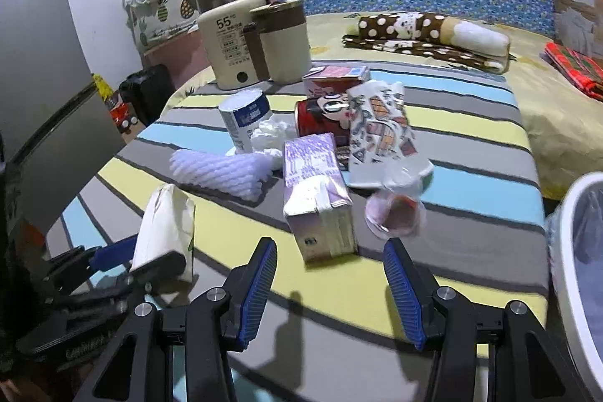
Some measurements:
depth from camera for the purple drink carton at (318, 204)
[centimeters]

13.2 centimeters

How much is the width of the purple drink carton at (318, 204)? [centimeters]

3.4 centimeters

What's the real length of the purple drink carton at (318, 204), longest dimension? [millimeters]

82 millimeters

